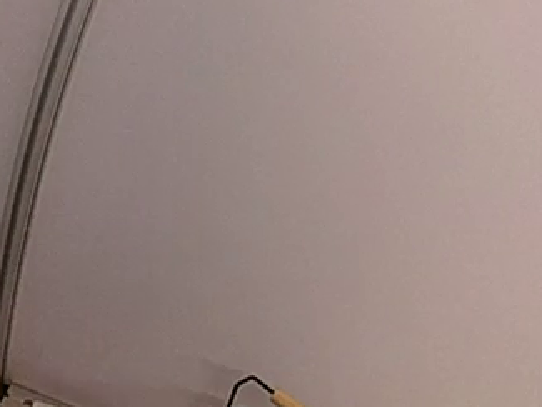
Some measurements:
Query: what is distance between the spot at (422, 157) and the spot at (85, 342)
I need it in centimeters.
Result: 48.1
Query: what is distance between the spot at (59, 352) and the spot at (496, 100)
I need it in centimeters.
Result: 63.4
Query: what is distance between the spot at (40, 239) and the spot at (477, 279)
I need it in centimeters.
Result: 54.3
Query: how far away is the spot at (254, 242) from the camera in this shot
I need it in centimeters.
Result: 65.1
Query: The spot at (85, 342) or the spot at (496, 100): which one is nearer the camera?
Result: spot at (496, 100)
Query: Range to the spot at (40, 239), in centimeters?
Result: 64.6
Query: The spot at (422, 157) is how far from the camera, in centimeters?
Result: 61.9
